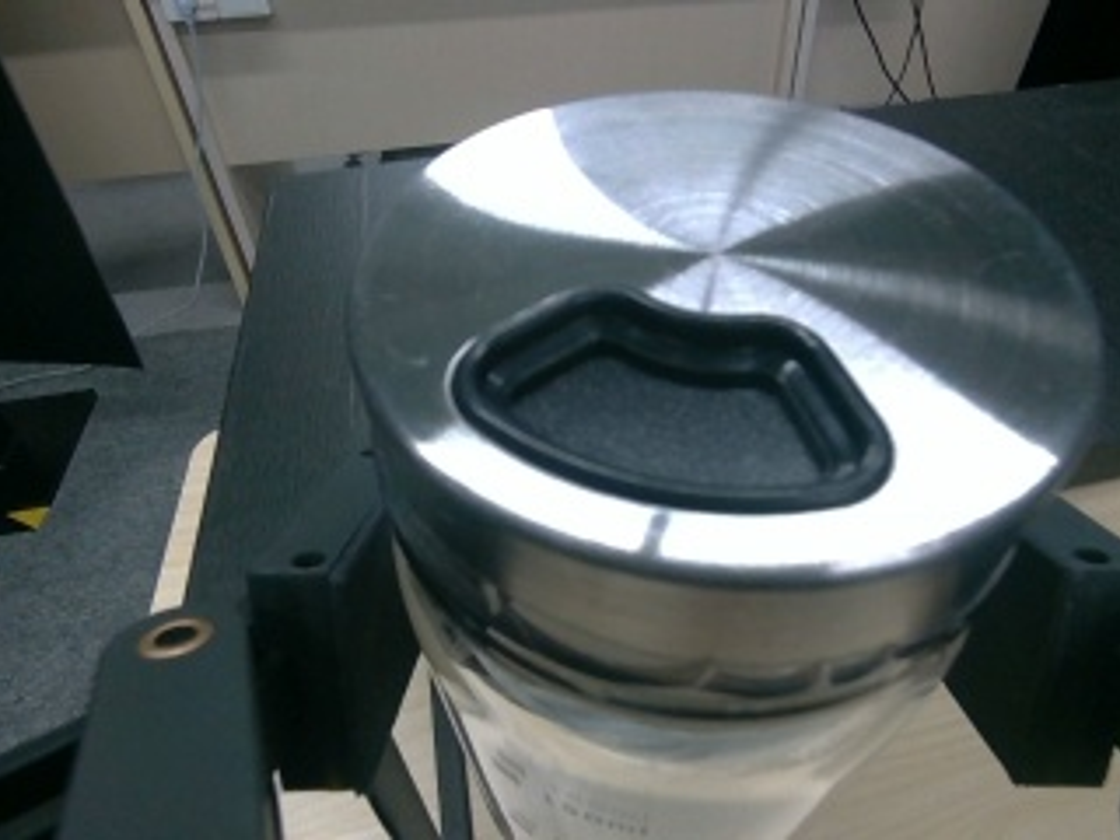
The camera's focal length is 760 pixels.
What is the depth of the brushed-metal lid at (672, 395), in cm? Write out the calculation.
Physical size ≈ 5.8 cm
Edge pixels: (365, 395), (1097, 395)
Size in pixels = 1097 − 365 = 732 px
Depth = focal length × physical size ÷ size in pixels = 760 × 5.8 ÷ 732 = 6.0 cm
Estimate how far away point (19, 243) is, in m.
1.09
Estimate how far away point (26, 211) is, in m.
1.06
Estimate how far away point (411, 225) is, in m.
0.07
